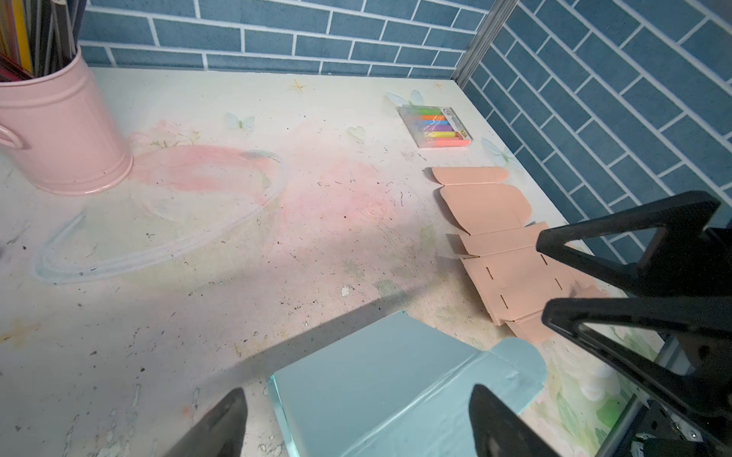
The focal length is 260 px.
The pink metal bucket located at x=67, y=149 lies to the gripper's left.
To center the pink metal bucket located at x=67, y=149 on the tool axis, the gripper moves 10.4 in to the left and 2.3 in up.
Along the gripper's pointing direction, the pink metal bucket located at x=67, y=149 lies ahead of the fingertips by 7.7 in.
